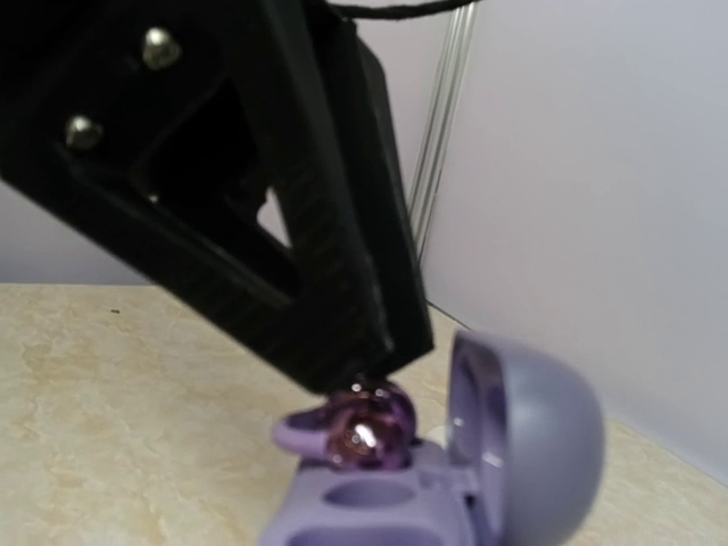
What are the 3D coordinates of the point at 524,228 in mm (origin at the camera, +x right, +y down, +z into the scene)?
(239, -64, 812)

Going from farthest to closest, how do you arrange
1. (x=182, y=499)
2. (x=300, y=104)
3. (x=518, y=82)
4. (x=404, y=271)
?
(x=518, y=82) → (x=182, y=499) → (x=404, y=271) → (x=300, y=104)

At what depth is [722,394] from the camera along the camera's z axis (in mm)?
562

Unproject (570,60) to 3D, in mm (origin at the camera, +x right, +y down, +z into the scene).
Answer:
(290, -290, 741)

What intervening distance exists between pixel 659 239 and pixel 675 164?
0.294 feet

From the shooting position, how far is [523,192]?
81.5 centimetres

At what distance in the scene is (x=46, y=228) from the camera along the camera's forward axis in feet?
2.26

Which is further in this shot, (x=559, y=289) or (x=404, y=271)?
(x=559, y=289)

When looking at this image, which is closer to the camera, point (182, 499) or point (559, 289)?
point (182, 499)

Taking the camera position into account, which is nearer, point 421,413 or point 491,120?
point 421,413

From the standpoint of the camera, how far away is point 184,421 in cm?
45.7

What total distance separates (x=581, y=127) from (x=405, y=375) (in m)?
0.40

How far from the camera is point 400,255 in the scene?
121mm

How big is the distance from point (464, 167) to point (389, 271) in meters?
0.83

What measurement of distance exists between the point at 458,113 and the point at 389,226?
0.86 meters

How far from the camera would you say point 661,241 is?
2.076ft

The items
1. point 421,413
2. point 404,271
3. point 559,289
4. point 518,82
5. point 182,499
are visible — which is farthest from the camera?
point 518,82

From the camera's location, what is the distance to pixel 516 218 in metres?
0.82

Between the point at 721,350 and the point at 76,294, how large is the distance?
0.74 meters

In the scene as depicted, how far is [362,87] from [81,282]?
2.353 feet

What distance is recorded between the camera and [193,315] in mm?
675

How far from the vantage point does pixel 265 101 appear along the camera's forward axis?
86 millimetres

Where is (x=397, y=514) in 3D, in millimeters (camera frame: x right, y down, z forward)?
(5, 31, 71)
